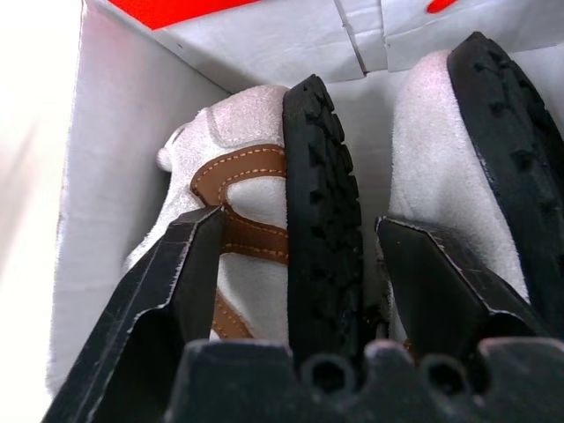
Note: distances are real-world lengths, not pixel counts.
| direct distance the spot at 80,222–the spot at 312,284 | 7.7 cm |
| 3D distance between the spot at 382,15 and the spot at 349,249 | 7.7 cm |
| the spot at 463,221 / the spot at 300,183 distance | 4.4 cm |
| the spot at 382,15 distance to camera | 11.2 cm |
